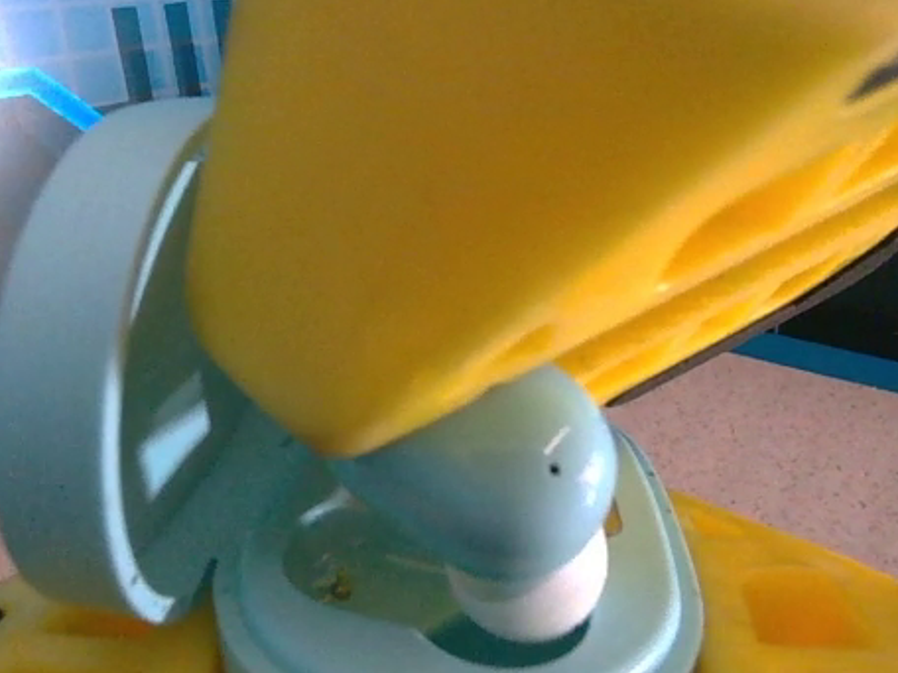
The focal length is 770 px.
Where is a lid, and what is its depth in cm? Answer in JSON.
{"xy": [109, 412], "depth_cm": 4.4}
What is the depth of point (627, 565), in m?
0.059
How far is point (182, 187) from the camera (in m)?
0.048
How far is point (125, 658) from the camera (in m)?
0.054
